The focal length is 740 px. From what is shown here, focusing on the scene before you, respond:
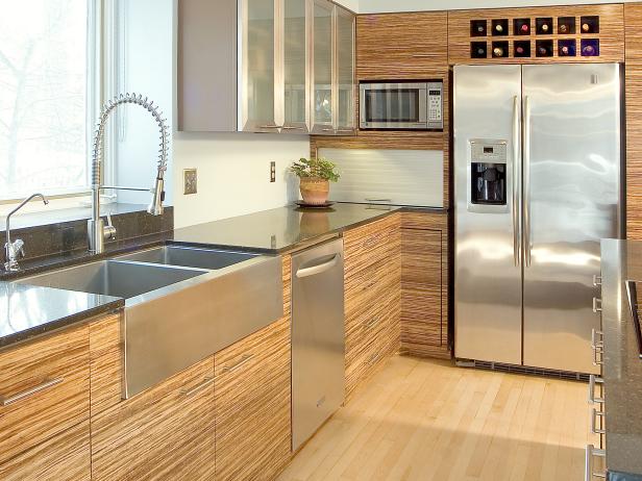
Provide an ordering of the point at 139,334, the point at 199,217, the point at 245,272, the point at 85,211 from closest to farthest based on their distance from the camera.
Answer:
the point at 139,334 → the point at 245,272 → the point at 85,211 → the point at 199,217

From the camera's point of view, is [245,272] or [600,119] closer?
[245,272]

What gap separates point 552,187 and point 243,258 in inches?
80.1

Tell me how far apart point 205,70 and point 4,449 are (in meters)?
1.92

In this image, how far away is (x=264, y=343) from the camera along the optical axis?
2590mm

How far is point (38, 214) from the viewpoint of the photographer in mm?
2652

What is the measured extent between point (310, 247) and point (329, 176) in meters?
1.29

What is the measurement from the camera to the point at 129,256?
2633mm

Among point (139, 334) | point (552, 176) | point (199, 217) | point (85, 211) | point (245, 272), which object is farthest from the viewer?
point (552, 176)

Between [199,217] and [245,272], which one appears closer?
[245,272]

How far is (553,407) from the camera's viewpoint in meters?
3.63

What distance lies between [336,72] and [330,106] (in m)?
0.21

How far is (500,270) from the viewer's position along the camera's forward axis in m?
4.12

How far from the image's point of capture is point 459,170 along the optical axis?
4129mm

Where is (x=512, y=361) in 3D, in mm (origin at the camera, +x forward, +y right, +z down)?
(4152, 1073, 681)

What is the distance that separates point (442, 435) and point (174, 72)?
76.3 inches

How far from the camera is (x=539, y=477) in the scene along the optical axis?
2.88m

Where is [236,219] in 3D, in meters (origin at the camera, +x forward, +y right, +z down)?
(3.59, -0.41, -0.10)

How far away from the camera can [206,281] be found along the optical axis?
2.18 m

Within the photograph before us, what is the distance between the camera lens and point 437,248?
14.0 feet

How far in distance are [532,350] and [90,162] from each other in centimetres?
256

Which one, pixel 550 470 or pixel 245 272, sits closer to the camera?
pixel 245 272

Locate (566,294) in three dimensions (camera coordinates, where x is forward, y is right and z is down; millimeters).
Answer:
(4012, 1331, 291)
